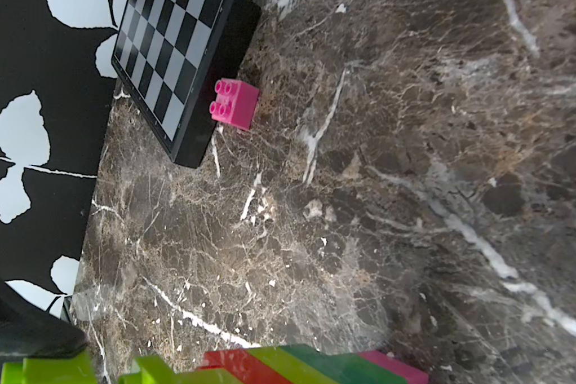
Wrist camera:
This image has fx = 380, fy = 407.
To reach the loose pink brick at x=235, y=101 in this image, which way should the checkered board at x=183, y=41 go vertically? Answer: down
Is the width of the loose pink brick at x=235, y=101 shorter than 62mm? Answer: yes
